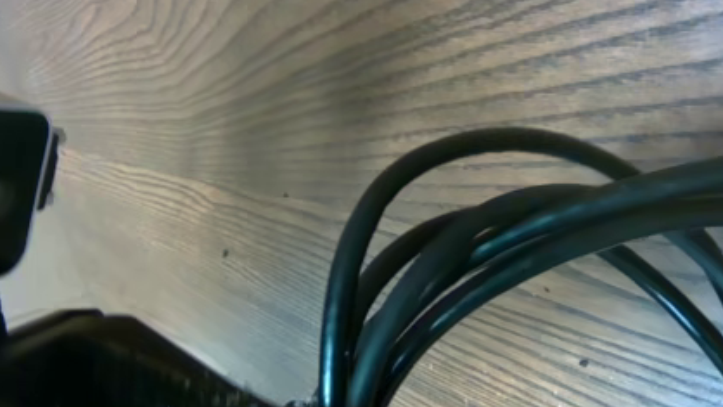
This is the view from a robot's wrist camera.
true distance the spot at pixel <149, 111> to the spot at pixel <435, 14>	273 millimeters
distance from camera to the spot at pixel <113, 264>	611 millimeters
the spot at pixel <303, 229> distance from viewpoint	281 millimeters
